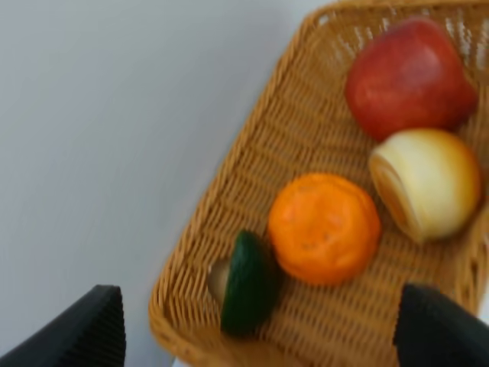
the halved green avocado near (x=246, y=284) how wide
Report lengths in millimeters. 48mm
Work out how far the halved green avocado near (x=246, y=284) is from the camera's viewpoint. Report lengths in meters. 0.279m
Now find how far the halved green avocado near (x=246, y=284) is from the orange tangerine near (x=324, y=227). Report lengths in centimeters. 5.8cm
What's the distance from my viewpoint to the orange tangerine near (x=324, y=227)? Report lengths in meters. 0.284m
